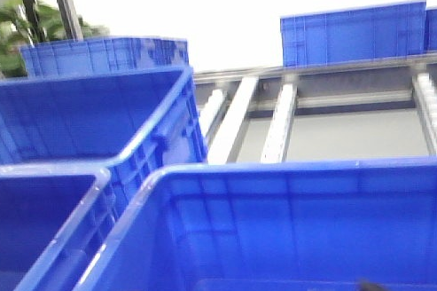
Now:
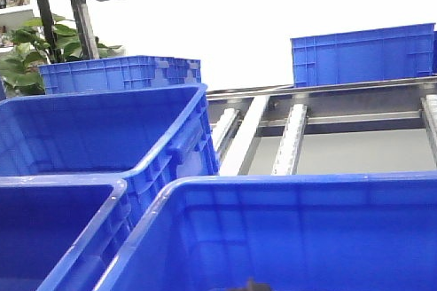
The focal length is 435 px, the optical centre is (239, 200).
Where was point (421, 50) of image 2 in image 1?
[412, 28]
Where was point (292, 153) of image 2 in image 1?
[282, 138]
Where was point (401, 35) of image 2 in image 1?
[392, 13]
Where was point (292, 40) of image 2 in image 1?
[281, 20]
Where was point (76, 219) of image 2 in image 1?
[59, 210]
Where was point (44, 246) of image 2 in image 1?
[28, 238]
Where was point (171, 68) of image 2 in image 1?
[157, 49]
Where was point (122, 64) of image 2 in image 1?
[107, 45]
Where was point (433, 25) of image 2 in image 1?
[424, 3]
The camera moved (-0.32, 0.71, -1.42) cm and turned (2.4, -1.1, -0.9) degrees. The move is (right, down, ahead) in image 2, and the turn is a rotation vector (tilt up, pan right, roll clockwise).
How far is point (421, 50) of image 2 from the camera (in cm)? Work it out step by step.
Match in image 1: (412, 28)
Lens distortion: small
Without the rotation = (412, 28) rotated by (-2.4, 1.1, 0.9) degrees = (422, 50)
Shift in x = 422 - 421 = 1 px, too small to triangulate
Depth by eye ≈ 132.0 cm
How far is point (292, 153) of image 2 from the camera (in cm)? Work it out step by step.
Match in image 1: (282, 138)
Lens distortion: small
Without the rotation = (282, 138) rotated by (-2.4, 1.1, 0.9) degrees = (291, 157)
Shift in y = 157 - 153 = 4 px, too small to triangulate
Depth by eye ≈ 87.5 cm
